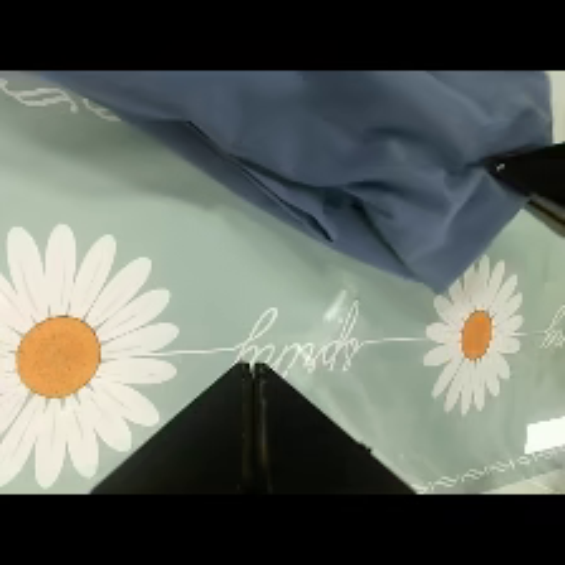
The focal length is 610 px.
From the camera, how far is the surface at column 89, row 155 in m?
It's 0.27 m away.
Please tell me the depth of the surface at column 412, row 293 as seen from the camera. I need it in m.
About 0.41 m.
What is the depth value of the surface at column 258, row 316 in m?
The camera is 0.33 m from the surface at column 258, row 316.
Find the real distance, not the image one, between the surface at column 102, row 296 and the surface at column 16, row 220. I need it in m.
Estimated: 0.05 m.
If I'm looking through this camera, how far away is the surface at column 16, row 220 in m?
About 0.26 m.
Identify the one closer to the camera: the surface at column 102, row 296 or the surface at column 331, row 215.
The surface at column 102, row 296 is closer.
Measure the surface at column 331, row 215 to the surface at column 258, row 316, straight line. I need it in m.
0.07 m
